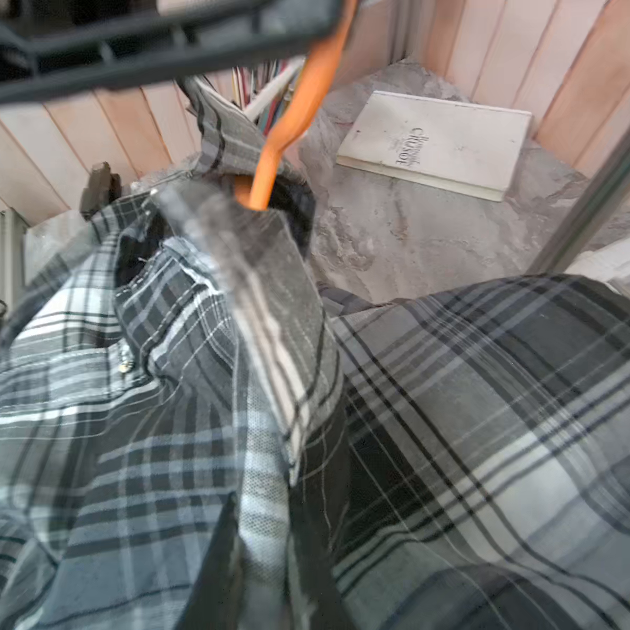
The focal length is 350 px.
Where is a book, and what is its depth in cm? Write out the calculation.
Position in the image: (436, 144)
Opposite edges: (355, 119), (518, 158)
Size in the image = sqrt((518 - 355)**2 + (158 - 119)**2) = 168 px
True size ~ 22.6 cm
Distance = focal length * true size / size in the image = 350 * 22.6 / 168 = 47.1 cm
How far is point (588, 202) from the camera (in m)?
0.232
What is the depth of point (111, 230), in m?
0.237
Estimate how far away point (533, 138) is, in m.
0.512
